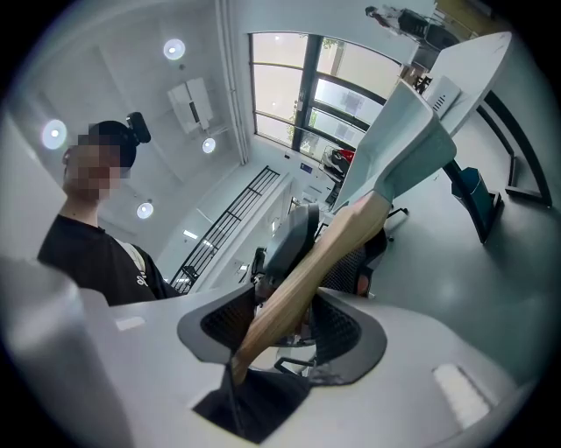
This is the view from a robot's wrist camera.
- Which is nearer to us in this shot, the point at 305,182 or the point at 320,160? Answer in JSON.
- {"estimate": "point at 320,160"}
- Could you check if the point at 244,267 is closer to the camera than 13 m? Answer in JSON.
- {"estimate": true}
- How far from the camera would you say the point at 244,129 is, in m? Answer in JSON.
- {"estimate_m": 4.05}
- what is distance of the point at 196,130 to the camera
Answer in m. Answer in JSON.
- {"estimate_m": 3.48}
